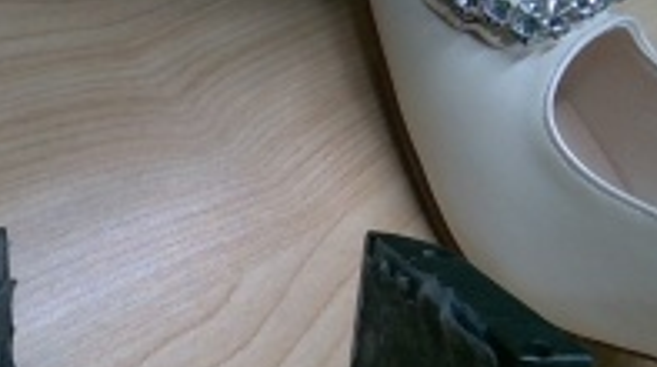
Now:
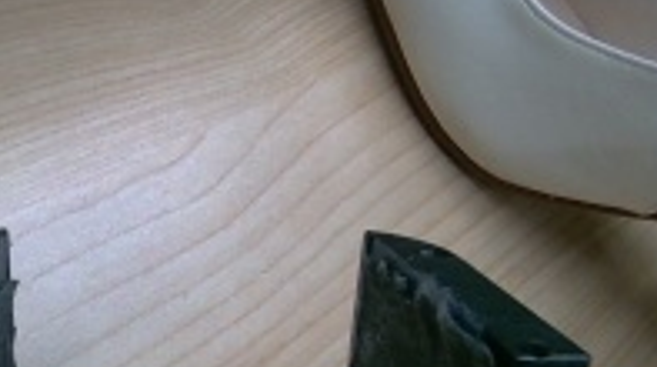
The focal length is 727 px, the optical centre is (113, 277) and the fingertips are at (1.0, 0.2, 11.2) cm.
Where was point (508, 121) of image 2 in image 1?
[538, 261]
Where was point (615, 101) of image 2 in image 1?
[653, 259]
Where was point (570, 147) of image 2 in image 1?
[602, 293]
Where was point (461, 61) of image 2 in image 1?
[492, 203]
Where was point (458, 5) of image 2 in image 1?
[489, 148]
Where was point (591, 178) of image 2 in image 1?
[624, 325]
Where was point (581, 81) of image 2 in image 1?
[618, 236]
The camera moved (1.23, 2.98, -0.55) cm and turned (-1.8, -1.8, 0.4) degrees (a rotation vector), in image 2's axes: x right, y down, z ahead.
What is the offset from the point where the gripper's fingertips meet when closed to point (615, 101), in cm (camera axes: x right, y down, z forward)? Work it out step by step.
In image 1: (653, 259)
Lens distortion: small
Without the rotation = (653, 259) rotated by (1.8, 1.8, -0.4) degrees = (690, 231)
Parallax in y = 231 - 101 = 130 px
Pixels from centre = 231 - 277 = -46 px
Depth = (focal length * move down - pixels from centre * move ahead) / parallax = (727 * 2.98 - (-46) * (-0.55)) / 130 = (2166.46 - 25.3) / 130 = 2141.16 / 130 = 16.5 cm
Right of the camera = (x - centre x) * depth / focal length = (615 - 113) * 16.5 / 727 = 11.4 cm
Down from the camera = (y - centre y) * depth / focal length = (101 - 277) * 16.5 / 727 = -4.0 cm
From the fingertips = (right, down, depth) - fingertips = (11.4, -4.0, 16.5) - (1.0, 0.2, 11.2) = (10.4, -4.2, 5.3) cm
Would the fingertips close on that exact spot? no
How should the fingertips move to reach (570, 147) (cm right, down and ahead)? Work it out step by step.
In image 1: (602, 293)
Lens distortion: small
Without the rotation = (602, 293) rotated by (1.8, 1.8, -0.4) degrees = (636, 267)
Parallax in y = 267 - 147 = 120 px
Pixels from centre = 267 - 277 = -10 px
Depth = (focal length * move down - pixels from centre * move ahead) / parallax = (727 * 2.98 - (-10) * (-0.55)) / 120 = (2166.46 - 5.5) / 120 = 2160.96 / 120 = 18.0 cm
Right of the camera = (x - centre x) * depth / focal length = (570 - 113) * 18.0 / 727 = 11.3 cm
Down from the camera = (y - centre y) * depth / focal length = (147 - 277) * 18.0 / 727 = -3.2 cm
From the fingertips = (right, down, depth) - fingertips = (11.3, -3.2, 18.0) - (1.0, 0.2, 11.2) = (10.3, -3.4, 6.8) cm
Would the fingertips close on that exact spot? no
